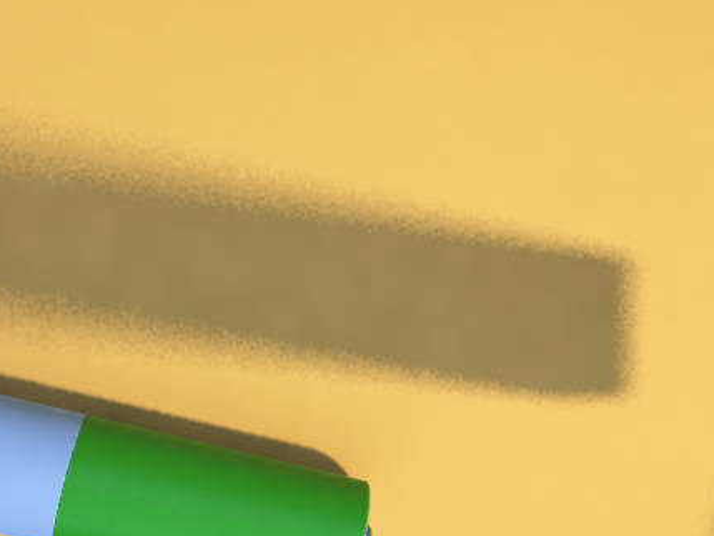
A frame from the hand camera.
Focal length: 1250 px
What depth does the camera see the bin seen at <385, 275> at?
13.2cm

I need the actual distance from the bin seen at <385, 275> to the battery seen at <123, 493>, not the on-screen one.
3.5cm

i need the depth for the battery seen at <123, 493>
12.7cm

